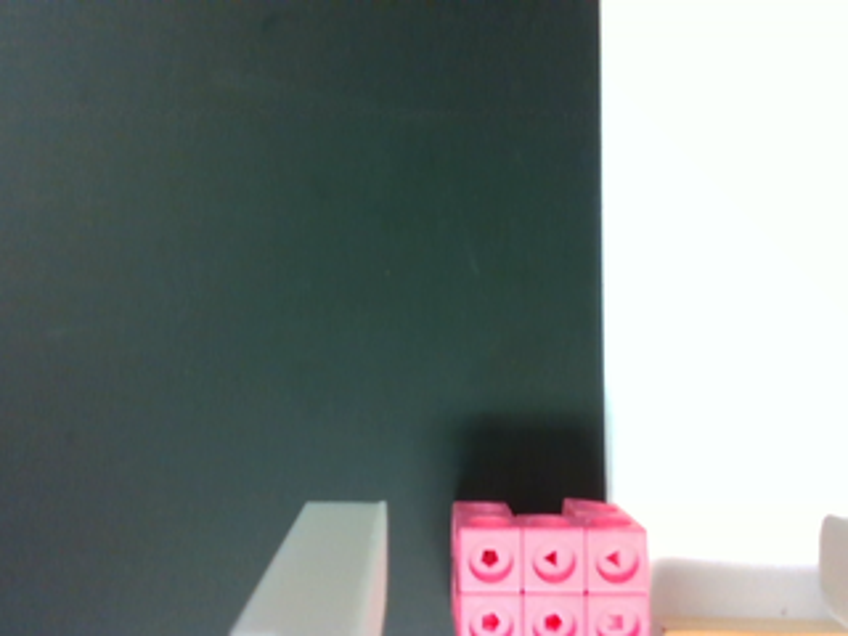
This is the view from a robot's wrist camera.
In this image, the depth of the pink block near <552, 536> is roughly 0.255 meters.
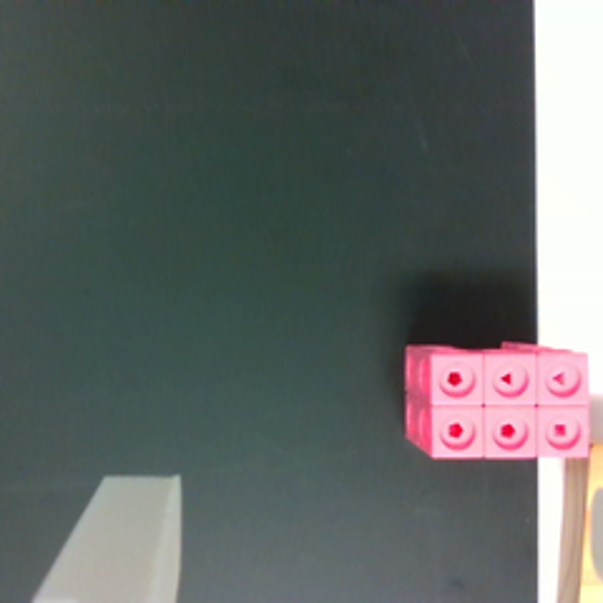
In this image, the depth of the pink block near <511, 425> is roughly 0.294 meters.
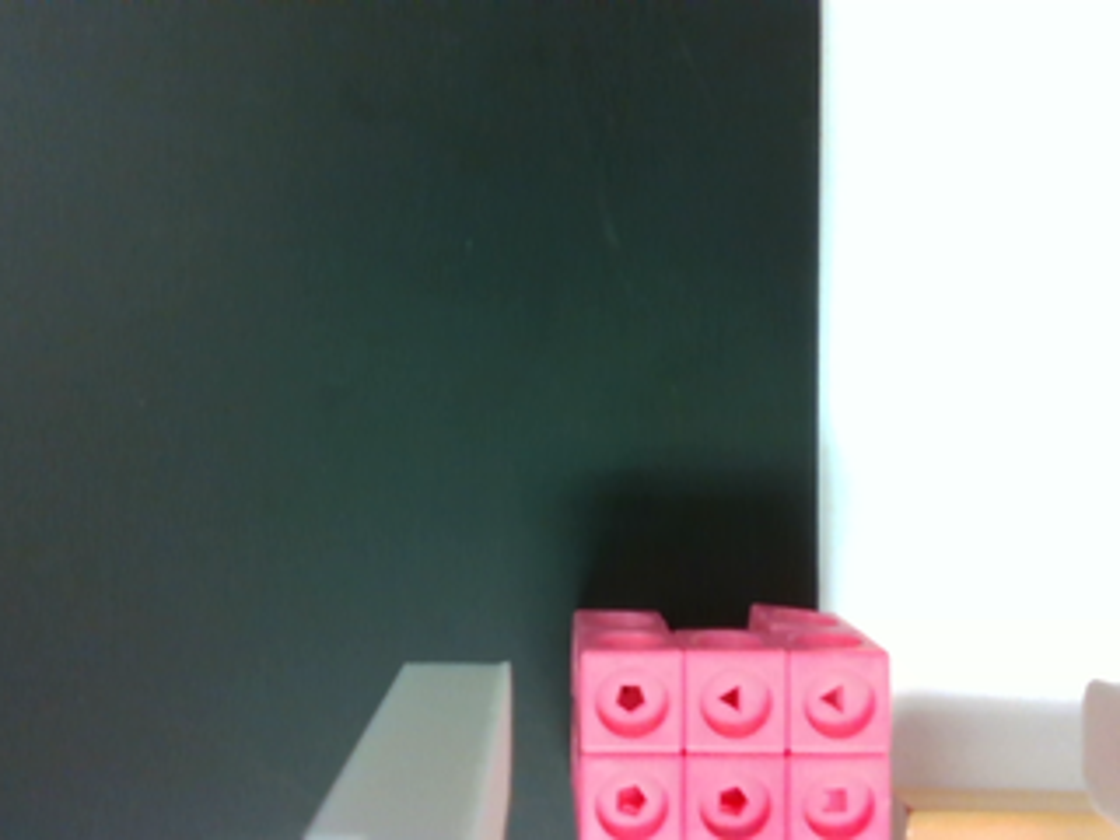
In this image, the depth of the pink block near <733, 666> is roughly 0.205 meters.
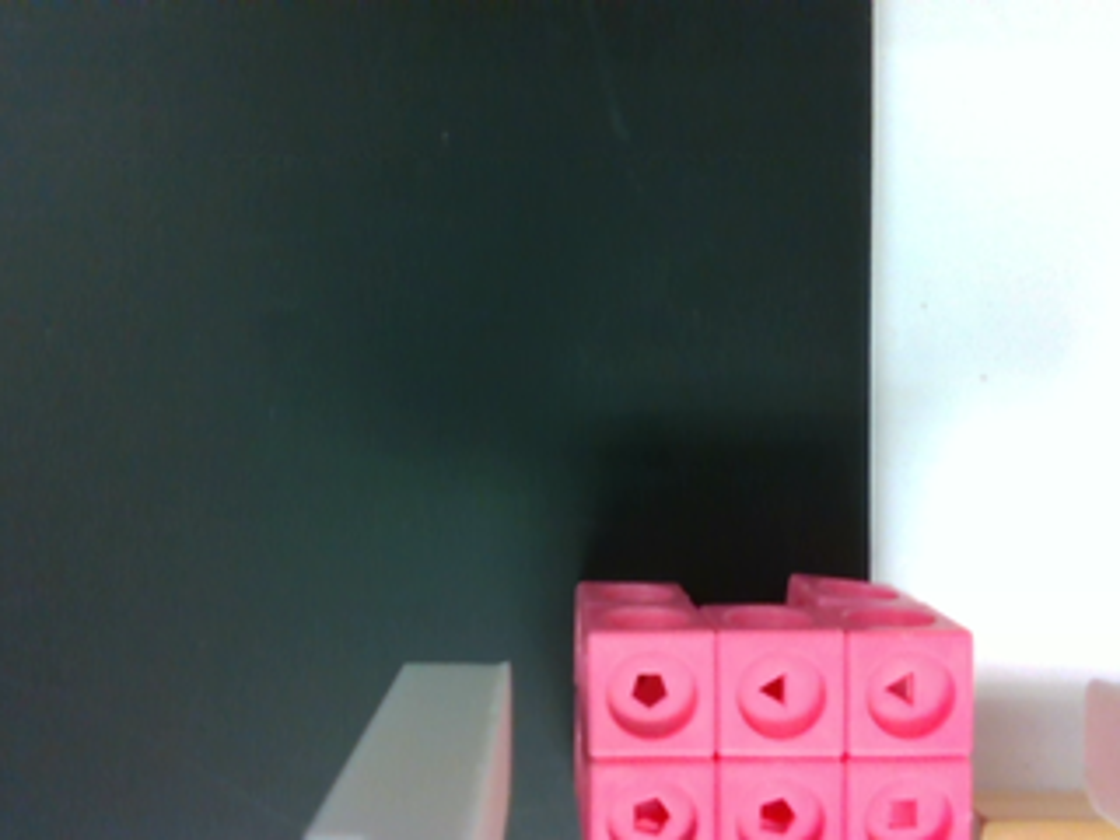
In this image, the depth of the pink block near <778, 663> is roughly 0.164 meters.
